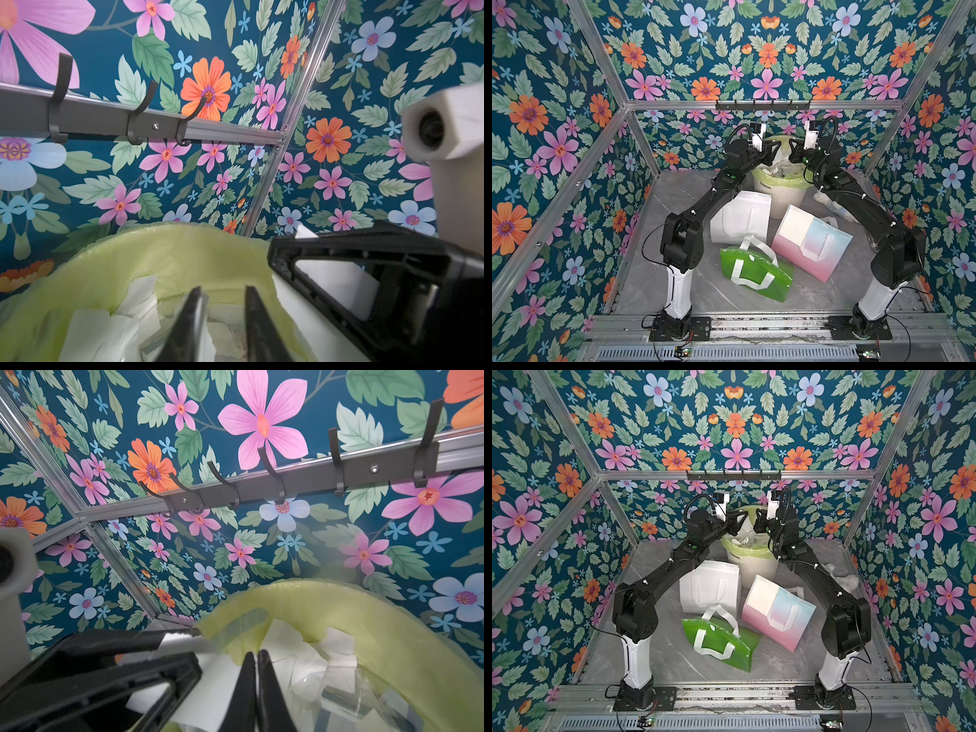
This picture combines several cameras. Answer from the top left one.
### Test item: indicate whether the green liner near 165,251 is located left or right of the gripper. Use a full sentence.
Aligning the TCP with the green liner near 165,251 requires a shift to the left.

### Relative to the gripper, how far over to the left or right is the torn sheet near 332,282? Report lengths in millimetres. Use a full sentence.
I need to move sideways to line up with the torn sheet near 332,282, and the move is 55 millimetres to the right.

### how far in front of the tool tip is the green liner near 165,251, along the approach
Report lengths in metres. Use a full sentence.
Along where the gripper points, the separation between its tips and the green liner near 165,251 is 0.133 metres.

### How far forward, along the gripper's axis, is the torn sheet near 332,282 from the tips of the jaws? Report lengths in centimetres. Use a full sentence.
The gripper's remaining advance to be level with the torn sheet near 332,282 is 1.0 centimetres.

